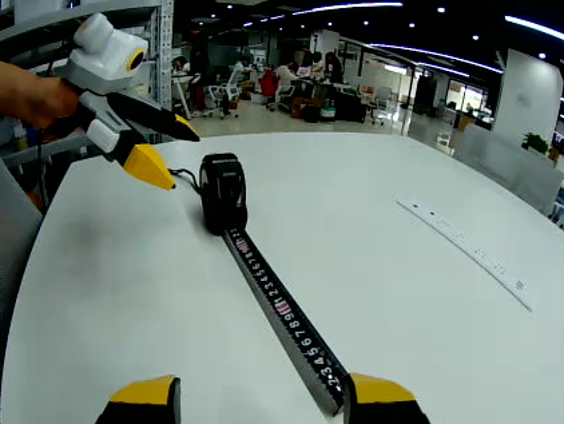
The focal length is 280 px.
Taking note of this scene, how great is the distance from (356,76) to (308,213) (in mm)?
6029

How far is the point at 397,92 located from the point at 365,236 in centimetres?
611.8

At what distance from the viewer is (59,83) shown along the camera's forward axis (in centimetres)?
19.5

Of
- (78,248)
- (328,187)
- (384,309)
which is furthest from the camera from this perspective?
(328,187)

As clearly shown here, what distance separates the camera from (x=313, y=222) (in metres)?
0.383

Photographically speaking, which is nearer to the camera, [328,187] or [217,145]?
[328,187]

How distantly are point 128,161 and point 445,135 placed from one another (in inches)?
232.52

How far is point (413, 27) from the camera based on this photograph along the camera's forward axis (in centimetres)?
464.7

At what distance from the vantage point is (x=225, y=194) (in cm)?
31.8

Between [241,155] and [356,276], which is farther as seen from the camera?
[241,155]

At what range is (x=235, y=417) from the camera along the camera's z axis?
150 millimetres

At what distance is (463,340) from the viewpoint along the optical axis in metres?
0.222

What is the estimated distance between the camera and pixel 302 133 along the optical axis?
32.73 inches

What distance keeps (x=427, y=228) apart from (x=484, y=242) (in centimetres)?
12.4

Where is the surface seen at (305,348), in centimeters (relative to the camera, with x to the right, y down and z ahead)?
(1.9, 10.4, 19.9)

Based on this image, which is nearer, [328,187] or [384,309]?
[384,309]

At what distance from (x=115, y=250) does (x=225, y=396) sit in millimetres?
217

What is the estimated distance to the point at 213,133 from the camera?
11.377 feet

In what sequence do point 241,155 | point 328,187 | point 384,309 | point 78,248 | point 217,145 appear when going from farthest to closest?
point 217,145 → point 241,155 → point 328,187 → point 78,248 → point 384,309

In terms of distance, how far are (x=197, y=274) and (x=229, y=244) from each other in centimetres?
5.7

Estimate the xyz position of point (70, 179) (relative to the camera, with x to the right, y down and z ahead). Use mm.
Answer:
(-427, -80, 456)

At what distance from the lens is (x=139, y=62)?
0.250 metres

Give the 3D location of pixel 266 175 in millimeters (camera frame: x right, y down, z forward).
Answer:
(-27, -66, 510)
